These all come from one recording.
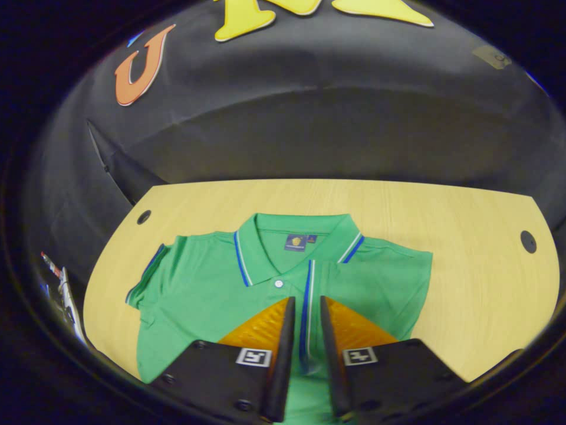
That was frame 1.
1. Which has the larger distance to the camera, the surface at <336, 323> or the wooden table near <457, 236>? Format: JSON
{"answer": "wooden table near <457, 236>"}
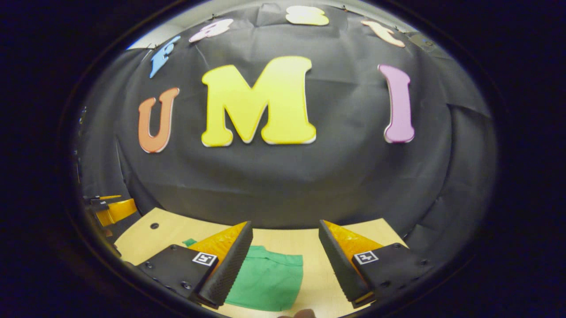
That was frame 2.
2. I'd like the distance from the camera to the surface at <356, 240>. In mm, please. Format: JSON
{"answer_mm": 87}
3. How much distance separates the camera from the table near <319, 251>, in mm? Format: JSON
{"answer_mm": 355}
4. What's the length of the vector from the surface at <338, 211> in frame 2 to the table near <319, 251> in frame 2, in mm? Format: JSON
{"answer_mm": 171}
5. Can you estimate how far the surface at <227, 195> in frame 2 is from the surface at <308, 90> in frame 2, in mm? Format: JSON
{"answer_mm": 439}
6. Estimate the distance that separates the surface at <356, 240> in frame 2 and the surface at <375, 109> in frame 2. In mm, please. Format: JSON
{"answer_mm": 398}
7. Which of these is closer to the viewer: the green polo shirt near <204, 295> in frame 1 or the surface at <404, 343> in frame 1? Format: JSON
{"answer": "surface at <404, 343> in frame 1"}
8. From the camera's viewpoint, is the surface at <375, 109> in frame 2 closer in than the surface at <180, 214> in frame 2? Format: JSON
{"answer": true}
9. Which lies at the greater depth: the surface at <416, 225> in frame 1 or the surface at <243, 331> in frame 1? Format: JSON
{"answer": "surface at <416, 225> in frame 1"}
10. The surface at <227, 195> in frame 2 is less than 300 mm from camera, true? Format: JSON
{"answer": false}
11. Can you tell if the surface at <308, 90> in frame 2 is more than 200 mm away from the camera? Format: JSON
{"answer": true}
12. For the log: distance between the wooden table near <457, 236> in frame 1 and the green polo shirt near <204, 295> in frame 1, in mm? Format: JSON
{"answer_mm": 364}
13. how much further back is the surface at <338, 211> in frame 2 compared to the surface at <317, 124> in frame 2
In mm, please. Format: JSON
{"answer_mm": 84}
